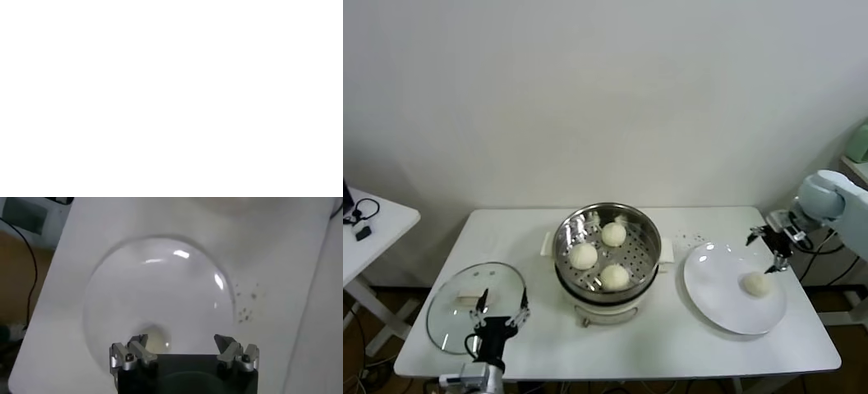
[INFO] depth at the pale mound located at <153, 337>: 383 mm
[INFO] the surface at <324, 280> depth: 453 mm
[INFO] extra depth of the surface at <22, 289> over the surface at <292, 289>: 551 mm
